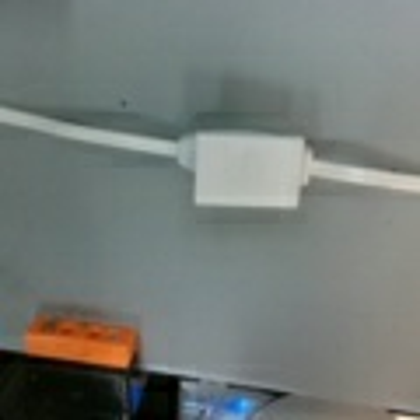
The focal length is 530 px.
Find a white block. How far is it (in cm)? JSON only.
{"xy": [239, 169], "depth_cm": 21.6}
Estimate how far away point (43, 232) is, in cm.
27.5
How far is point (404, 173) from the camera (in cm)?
22.9
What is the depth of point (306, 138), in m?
0.230
